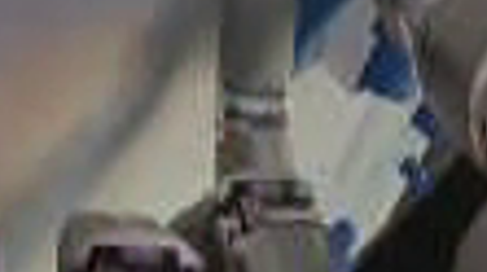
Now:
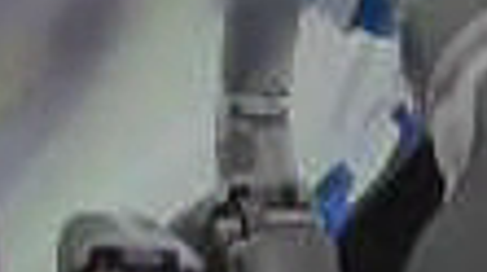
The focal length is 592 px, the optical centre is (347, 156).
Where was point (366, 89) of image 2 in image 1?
[372, 147]
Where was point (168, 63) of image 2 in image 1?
[157, 120]
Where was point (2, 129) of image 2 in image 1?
out of view
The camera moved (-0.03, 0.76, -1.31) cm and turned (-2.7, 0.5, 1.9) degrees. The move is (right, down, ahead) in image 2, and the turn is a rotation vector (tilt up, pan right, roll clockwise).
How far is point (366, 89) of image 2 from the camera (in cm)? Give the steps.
Match in image 1: (372, 147)
Lens distortion: too large to triangulate
Depth ≈ 31.1 cm
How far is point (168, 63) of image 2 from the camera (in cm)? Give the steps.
Match in image 1: (157, 120)
Lens distortion: too large to triangulate
Depth ≈ 14.8 cm
